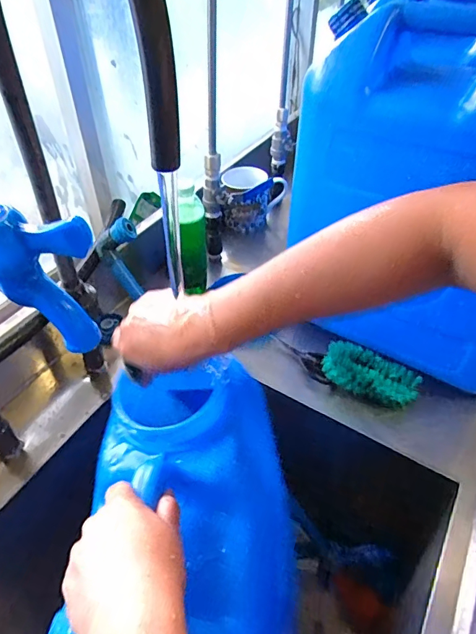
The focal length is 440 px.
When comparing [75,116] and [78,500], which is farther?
[78,500]

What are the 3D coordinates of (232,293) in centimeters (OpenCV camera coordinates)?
(-0.5, -2.1, 37.4)

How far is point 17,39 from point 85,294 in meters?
0.355

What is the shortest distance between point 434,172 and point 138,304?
316 mm

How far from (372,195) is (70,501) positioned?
63.0cm

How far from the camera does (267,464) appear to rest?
48.7 cm

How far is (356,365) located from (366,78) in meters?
0.342

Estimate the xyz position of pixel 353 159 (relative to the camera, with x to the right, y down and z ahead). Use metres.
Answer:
(0.121, -0.167, 0.460)

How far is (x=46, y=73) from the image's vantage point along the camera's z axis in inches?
23.18

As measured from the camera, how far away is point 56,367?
2.173ft

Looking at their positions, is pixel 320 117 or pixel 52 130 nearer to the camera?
pixel 320 117

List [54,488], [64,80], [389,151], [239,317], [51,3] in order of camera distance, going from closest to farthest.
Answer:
1. [239,317]
2. [389,151]
3. [51,3]
4. [64,80]
5. [54,488]

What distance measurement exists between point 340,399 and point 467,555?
0.682 feet

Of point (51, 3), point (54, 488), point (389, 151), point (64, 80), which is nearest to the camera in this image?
point (389, 151)

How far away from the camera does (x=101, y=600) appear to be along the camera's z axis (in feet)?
0.927

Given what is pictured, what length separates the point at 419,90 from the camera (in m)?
0.435

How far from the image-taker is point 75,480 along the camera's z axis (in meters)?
0.685

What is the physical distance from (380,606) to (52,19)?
971 mm

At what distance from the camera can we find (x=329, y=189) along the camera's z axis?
0.506m

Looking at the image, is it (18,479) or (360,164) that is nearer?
(360,164)

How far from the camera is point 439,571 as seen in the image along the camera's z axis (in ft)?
1.527

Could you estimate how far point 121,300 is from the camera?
2.363ft

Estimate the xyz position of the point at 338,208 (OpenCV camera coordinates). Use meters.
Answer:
(0.116, -0.128, 0.511)
